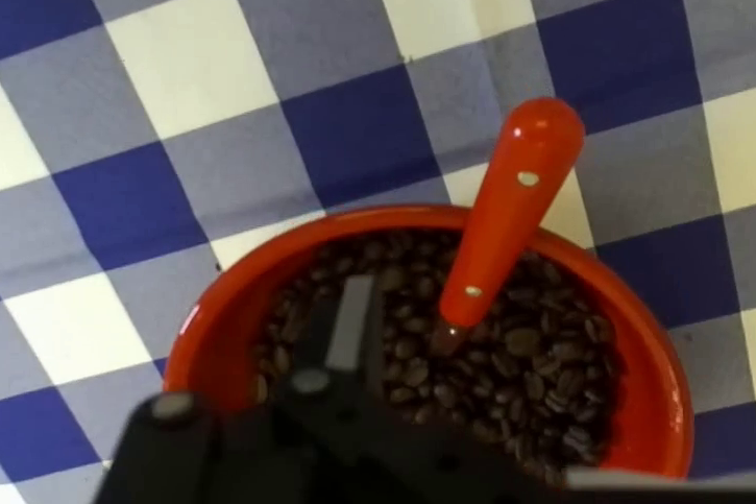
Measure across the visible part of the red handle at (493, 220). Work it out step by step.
Physical size ≈ 1.6 cm
Opposite edges: (472, 210), (531, 238)
Apparent size = √((531 − 472)² + (238 − 210)²) = 65 px
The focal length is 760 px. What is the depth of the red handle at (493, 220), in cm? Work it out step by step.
Depth = focal length × physical size / apparent size = 760 × 1.6 / 65 = 18.7 cm
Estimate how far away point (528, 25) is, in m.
0.24
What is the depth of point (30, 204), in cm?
27.7
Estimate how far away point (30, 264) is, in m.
0.29
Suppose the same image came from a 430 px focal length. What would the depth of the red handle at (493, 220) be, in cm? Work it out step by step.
Depth = focal length × physical size / apparent size = 430 × 1.6 / 65 = 10.6 cm
